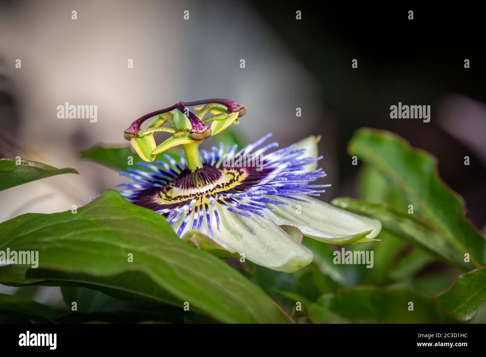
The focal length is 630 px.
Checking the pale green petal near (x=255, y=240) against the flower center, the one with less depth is the pale green petal.
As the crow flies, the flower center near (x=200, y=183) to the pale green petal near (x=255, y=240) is 3 centimeters.
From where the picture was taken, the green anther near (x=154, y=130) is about 17 centimeters away.
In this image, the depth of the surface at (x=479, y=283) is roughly 15 centimeters.
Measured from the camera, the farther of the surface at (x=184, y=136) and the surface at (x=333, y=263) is the surface at (x=333, y=263).
